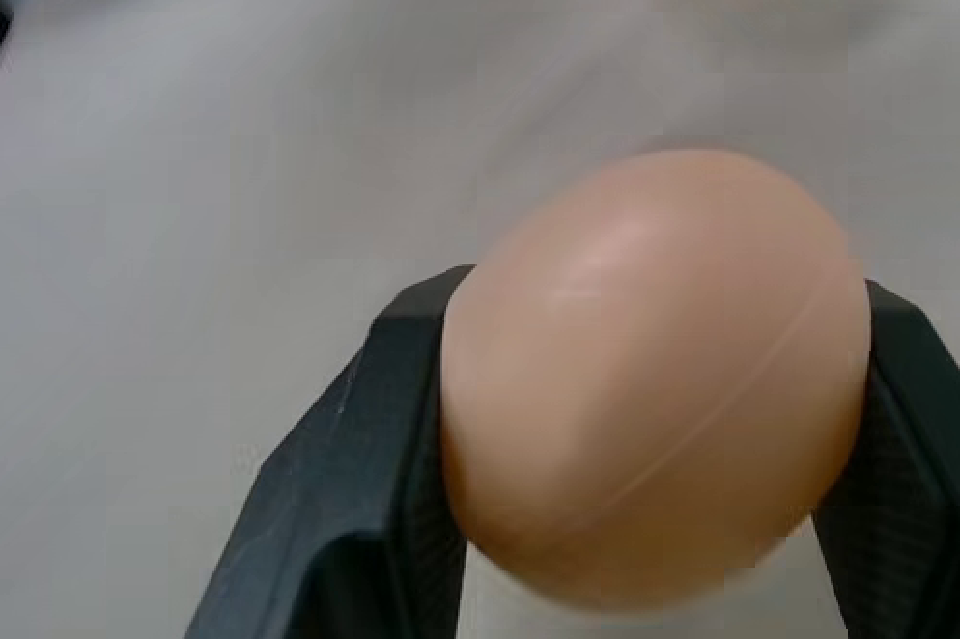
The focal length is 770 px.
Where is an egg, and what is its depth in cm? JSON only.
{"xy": [653, 352], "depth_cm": 6.3}
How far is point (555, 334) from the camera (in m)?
0.065
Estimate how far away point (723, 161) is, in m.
0.076
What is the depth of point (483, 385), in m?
0.066
